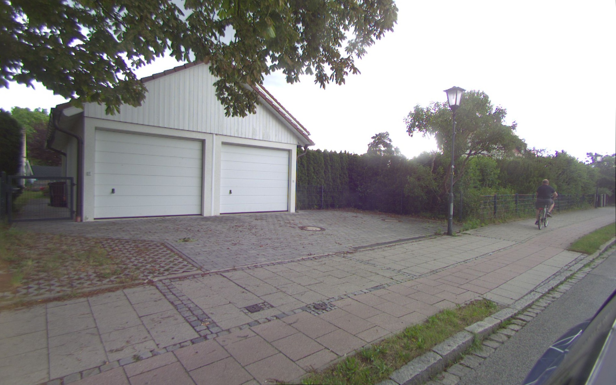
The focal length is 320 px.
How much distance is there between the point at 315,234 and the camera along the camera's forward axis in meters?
8.12

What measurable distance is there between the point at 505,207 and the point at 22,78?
600 inches

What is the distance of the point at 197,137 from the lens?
9.69 m

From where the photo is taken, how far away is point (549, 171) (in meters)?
18.1

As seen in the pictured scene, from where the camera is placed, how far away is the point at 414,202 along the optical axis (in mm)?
13654

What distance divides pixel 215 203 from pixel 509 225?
33.3 feet

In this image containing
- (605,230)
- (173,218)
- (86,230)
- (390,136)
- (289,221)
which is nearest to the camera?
(86,230)

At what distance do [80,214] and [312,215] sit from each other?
674 centimetres

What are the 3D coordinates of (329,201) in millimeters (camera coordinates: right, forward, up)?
(1239, 15059, -585)

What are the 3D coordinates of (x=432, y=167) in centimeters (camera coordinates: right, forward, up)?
(565, 1394, 91)

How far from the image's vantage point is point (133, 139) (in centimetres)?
865

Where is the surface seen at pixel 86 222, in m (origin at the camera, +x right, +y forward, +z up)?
(-5.24, 7.67, -0.78)

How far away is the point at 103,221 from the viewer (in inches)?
311

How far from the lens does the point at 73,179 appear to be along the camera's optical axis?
7.76 metres

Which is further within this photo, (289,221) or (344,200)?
(344,200)

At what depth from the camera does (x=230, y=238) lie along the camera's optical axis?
6.96 meters

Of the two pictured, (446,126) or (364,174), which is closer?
(446,126)

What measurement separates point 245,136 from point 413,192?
689 centimetres

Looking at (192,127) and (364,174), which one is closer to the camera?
(192,127)

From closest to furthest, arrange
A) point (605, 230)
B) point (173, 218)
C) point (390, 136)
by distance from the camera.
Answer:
point (173, 218) → point (605, 230) → point (390, 136)

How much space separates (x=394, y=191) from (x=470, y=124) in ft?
15.3

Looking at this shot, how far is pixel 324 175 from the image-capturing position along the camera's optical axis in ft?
49.1

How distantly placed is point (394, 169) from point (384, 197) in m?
1.33
